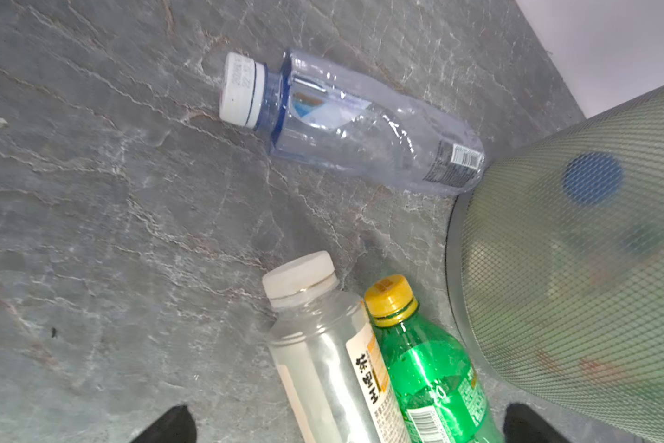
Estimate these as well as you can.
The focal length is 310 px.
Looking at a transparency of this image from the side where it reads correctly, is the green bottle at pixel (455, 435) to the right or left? right
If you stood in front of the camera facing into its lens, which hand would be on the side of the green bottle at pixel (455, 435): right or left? left
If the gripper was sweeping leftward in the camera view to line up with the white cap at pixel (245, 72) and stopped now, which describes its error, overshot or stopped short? stopped short
